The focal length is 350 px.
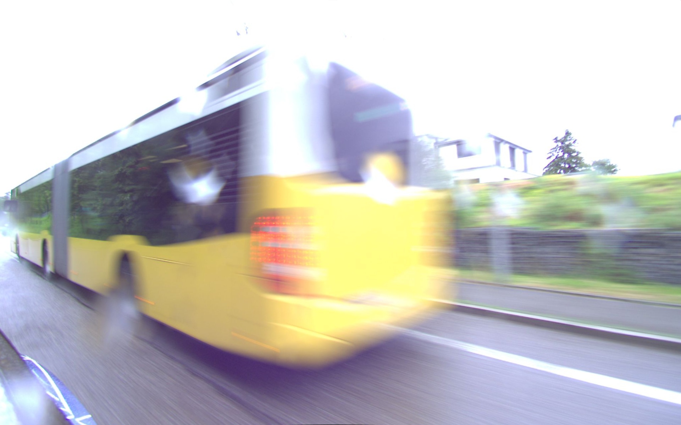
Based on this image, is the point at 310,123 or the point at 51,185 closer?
the point at 310,123

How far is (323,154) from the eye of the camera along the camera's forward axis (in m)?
2.10

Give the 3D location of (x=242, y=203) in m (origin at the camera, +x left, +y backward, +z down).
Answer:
(0.77, -2.96, -0.06)

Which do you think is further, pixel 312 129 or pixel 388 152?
pixel 312 129

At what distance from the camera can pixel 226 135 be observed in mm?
3021

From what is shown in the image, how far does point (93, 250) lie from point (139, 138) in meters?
2.39

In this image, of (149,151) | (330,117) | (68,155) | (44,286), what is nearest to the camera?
(330,117)

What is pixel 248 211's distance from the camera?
2882 millimetres

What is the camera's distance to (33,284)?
841 centimetres

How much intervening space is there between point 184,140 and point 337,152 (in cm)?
245

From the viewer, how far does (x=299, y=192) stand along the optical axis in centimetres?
243

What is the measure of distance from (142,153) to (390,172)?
397 cm

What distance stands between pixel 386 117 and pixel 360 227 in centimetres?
63

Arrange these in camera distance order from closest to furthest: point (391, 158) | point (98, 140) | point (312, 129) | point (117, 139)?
point (391, 158), point (312, 129), point (117, 139), point (98, 140)

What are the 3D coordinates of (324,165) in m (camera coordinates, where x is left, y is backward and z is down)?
(0.07, -2.26, -0.28)

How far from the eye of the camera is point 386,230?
6.94 ft

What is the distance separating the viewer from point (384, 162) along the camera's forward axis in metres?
1.94

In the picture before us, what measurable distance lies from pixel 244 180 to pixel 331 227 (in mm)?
1145

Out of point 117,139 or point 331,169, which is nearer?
point 331,169

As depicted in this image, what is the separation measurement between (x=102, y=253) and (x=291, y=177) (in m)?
4.40

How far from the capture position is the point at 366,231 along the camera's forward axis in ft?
7.00

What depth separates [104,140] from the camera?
5.52m

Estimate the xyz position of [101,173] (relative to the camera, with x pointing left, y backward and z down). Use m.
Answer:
(3.71, -5.62, -0.59)
